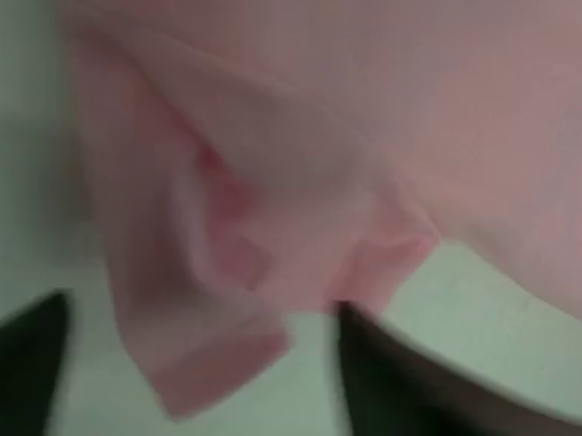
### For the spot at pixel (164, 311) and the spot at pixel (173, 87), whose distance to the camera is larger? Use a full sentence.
As for the spot at pixel (164, 311) and the spot at pixel (173, 87), the farther away is the spot at pixel (164, 311).

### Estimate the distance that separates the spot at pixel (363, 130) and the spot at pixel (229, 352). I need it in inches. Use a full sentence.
A straight line from the spot at pixel (363, 130) to the spot at pixel (229, 352) would be 3.9 inches long.

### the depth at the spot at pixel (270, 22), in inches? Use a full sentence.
From where the picture was taken, the spot at pixel (270, 22) is about 6.4 inches away.

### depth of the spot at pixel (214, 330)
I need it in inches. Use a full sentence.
The camera sees the spot at pixel (214, 330) at a depth of 8.6 inches.

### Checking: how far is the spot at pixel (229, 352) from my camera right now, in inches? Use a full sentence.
From the viewpoint of this photo, the spot at pixel (229, 352) is 8.9 inches away.

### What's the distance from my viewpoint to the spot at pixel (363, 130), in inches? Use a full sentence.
In camera coordinates, the spot at pixel (363, 130) has a depth of 7.8 inches.

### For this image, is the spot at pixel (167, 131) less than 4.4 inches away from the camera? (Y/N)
N

